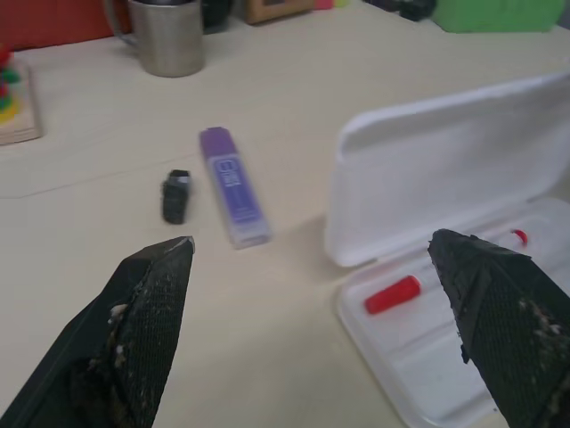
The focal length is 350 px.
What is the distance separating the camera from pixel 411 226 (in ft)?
0.69

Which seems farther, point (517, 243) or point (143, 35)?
point (143, 35)

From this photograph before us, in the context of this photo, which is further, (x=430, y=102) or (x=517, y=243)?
(x=517, y=243)

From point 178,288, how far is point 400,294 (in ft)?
0.49

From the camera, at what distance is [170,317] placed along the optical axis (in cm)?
8.2

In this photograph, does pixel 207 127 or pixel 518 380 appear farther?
pixel 207 127

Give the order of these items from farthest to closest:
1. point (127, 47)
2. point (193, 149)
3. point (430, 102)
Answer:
point (127, 47), point (193, 149), point (430, 102)

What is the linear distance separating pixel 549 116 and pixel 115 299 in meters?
0.24

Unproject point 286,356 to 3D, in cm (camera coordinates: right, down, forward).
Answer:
(0.1, 7.3, 18.6)

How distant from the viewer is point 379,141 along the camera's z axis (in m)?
0.16

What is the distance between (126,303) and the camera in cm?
6.3

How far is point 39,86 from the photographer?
0.34m

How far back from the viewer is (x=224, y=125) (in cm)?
31.9

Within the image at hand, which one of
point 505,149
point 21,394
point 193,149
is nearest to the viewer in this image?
point 21,394

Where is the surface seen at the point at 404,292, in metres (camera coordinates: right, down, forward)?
(0.069, 0.044, 0.204)

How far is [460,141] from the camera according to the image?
17.9cm

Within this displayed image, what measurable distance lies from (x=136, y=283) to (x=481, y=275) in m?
0.07

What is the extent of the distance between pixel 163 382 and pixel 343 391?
0.413 feet

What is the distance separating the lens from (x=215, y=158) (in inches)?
10.41

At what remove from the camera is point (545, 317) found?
60mm

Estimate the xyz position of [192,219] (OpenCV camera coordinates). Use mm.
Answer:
(-63, 2, 242)

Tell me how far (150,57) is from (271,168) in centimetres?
19.5

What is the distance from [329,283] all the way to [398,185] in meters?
0.07
